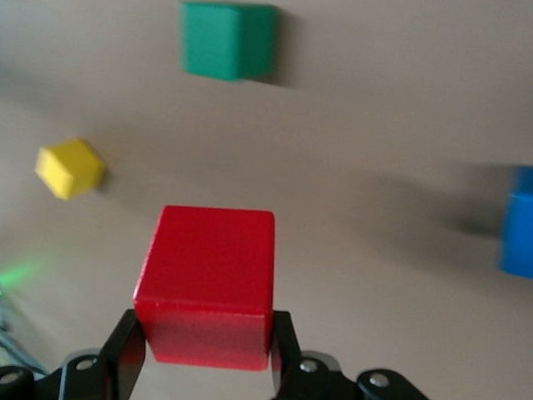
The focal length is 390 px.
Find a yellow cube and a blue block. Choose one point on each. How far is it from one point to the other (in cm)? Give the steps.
Yellow cube: at (69, 168), depth ≈ 45.2 cm
Blue block: at (528, 234), depth ≈ 19.8 cm
Gap across the image ≈ 34.9 cm
Depth gap = 45.2 - 19.8 = 25.4 cm
Distance = √(gap across the image² + depth gap²) = √(34.9² + 25.4²) = 43.2 cm
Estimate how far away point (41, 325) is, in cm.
83.9
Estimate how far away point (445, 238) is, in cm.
27.1
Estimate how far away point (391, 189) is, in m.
0.281
